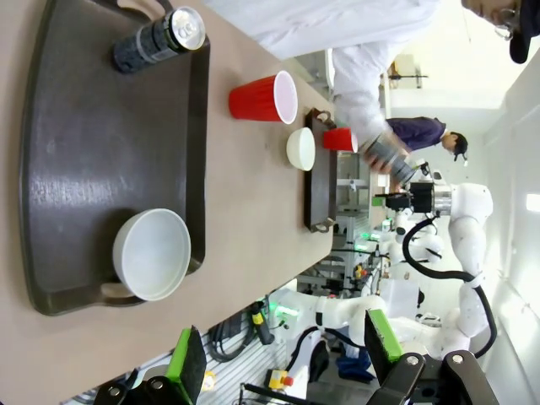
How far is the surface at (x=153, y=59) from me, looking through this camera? 0.308 m
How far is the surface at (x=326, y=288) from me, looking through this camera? 3.346 m
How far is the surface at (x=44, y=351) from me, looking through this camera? 0.269 m
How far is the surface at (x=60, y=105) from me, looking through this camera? 0.268 m
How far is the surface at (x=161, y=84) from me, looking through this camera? 0.402 m
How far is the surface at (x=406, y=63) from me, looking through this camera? 3.613 m
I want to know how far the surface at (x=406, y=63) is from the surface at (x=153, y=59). 4.340 m
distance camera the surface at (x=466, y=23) 2.819 m
